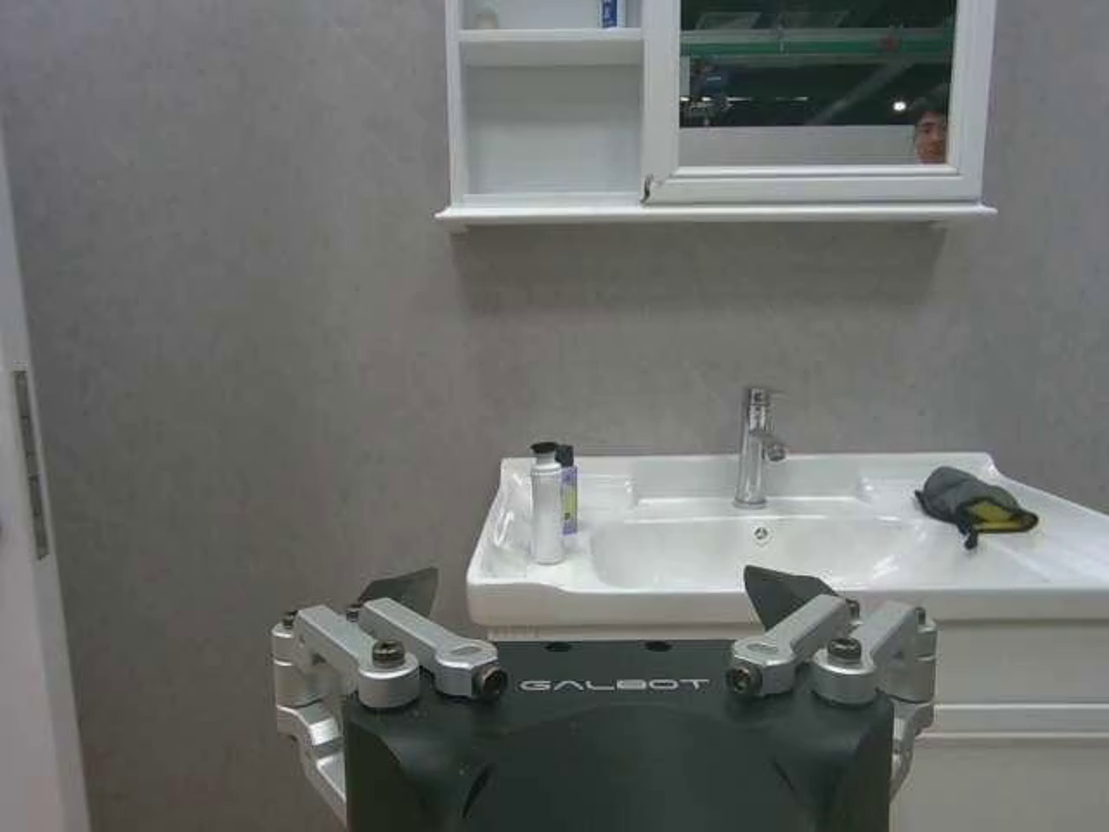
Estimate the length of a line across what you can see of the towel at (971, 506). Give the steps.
True size ≈ 13.5 cm
Edges: (932, 473), (1004, 533)
Size in pixels = √((1004 − 932)² + (533 − 473)²) = 94 px
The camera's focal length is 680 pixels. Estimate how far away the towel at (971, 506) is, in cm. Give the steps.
Depth = focal length × true size / size in pixels = 680 × 13.5 / 94 = 97.7 cm
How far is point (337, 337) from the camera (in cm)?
112.0
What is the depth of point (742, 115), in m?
0.981
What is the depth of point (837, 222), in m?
1.084
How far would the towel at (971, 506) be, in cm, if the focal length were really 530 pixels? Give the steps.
Depth = focal length × true size / size in pixels = 530 × 13.5 / 94 = 76.1 cm
